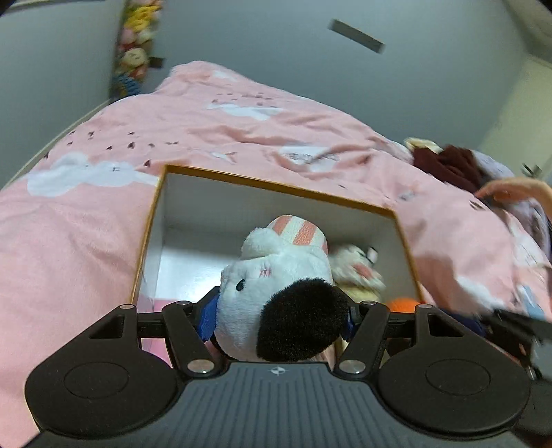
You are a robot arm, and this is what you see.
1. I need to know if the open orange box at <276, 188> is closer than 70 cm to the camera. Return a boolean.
true
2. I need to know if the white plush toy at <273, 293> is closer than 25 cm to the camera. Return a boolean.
true
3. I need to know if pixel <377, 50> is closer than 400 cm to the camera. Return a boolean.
true
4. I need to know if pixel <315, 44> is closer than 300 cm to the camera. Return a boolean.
true
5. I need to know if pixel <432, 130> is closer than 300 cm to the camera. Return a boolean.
true
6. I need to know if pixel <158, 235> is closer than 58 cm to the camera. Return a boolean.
true
